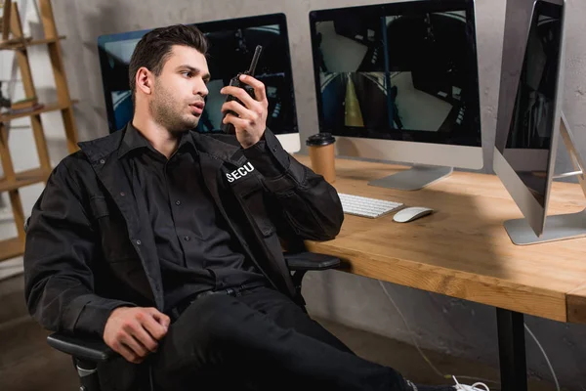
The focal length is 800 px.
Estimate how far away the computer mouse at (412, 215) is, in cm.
210.0
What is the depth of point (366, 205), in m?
2.227
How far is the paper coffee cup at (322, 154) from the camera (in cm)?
248.2
